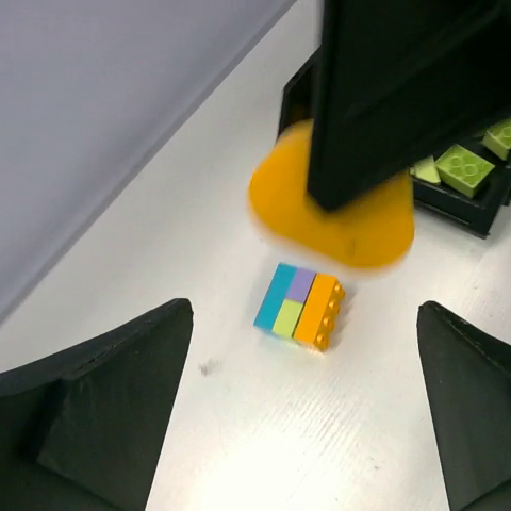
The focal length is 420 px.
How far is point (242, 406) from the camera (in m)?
0.371
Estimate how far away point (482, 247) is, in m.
0.382
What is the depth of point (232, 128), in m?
0.528
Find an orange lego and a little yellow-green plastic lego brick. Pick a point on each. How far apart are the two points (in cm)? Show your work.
Orange lego: pixel (314, 327), depth ≈ 35.5 cm
Little yellow-green plastic lego brick: pixel (463, 169), depth ≈ 39.2 cm
Offset in the image plane ≈ 20.0 cm
Depth offset = 39.2 − 35.5 = 3.7 cm
Straight-line distance = √(offset in the image plane² + depth offset²) = √(20.0² + 3.7²) = 20.3 cm
